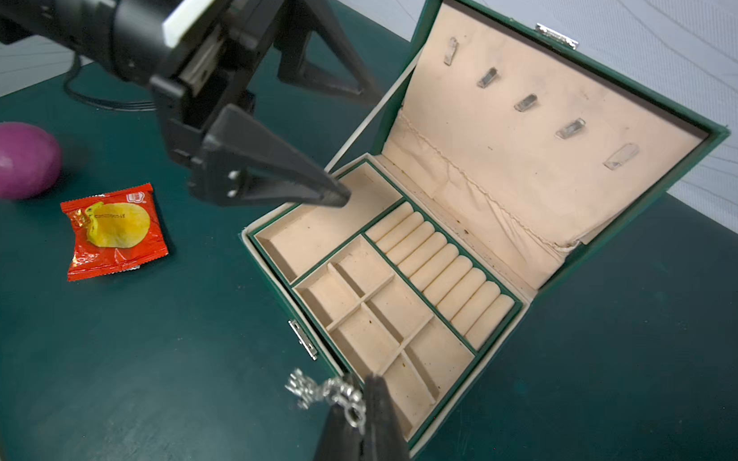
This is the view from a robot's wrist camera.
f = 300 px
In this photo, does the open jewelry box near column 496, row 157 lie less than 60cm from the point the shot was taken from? yes
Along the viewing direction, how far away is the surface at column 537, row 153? 27.5cm
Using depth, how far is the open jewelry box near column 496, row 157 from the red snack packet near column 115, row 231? 40.3cm
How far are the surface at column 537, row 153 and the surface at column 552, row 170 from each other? 1.8cm
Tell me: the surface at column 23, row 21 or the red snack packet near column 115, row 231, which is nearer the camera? the surface at column 23, row 21
